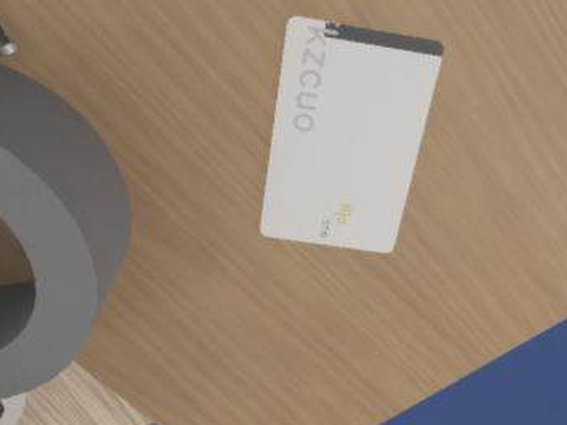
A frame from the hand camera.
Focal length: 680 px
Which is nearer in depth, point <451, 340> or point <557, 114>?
point <557, 114>

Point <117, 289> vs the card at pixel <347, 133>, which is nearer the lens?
card at pixel <347, 133>

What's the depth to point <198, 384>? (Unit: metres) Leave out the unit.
0.312

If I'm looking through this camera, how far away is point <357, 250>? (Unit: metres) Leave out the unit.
0.274

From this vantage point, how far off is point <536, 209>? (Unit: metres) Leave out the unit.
0.261

